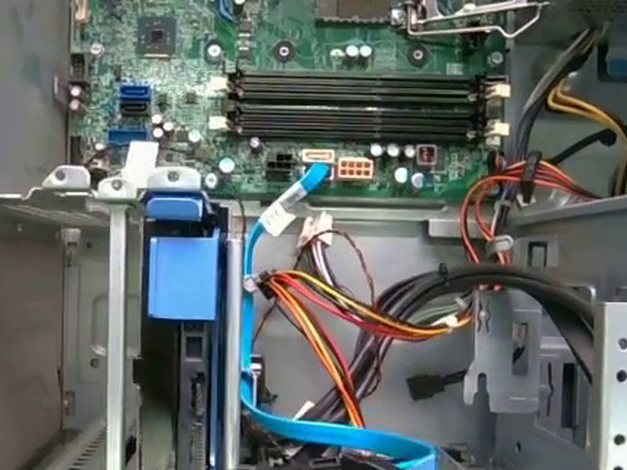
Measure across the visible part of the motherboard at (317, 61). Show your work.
True size ~ 24.1 cm
Endpoints: (71, 61), (504, 61)
Size in pixels = 504 - 71 = 433 px
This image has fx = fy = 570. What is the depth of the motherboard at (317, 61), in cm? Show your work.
Depth = focal length * true size / size in pixels = 570 * 24.1 / 433 = 31.7 cm
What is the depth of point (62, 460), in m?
0.26
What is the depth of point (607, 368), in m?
0.18
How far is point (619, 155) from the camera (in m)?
0.33
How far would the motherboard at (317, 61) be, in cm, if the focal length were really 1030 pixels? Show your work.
Depth = focal length * true size / size in pixels = 1030 * 24.1 / 433 = 57.3 cm
